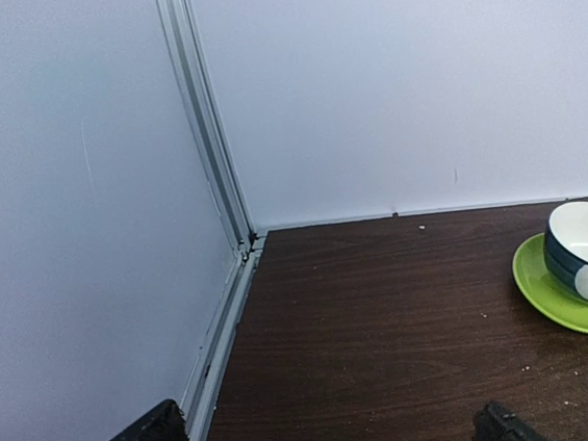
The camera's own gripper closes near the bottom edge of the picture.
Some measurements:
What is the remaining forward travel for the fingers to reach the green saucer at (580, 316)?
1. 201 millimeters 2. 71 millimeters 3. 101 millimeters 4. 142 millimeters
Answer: 4
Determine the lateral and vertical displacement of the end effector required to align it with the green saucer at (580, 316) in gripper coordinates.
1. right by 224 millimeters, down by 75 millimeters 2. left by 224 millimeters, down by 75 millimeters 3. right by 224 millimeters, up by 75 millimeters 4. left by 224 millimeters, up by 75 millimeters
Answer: 1
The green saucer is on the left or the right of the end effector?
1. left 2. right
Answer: 2
